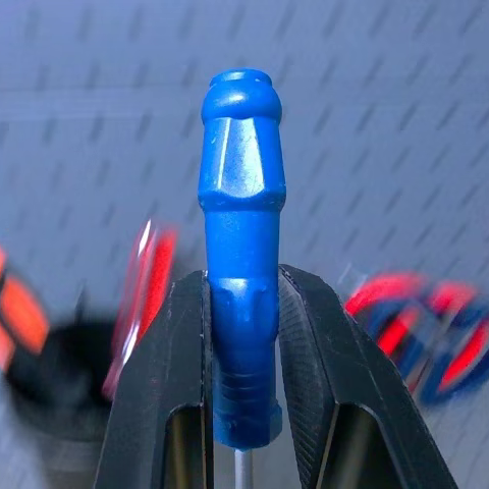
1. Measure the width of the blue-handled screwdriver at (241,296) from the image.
Probably around 1.6cm.
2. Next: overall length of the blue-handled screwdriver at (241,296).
Around 9.4cm long.
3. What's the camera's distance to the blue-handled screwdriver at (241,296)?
Its depth is about 9.0cm.
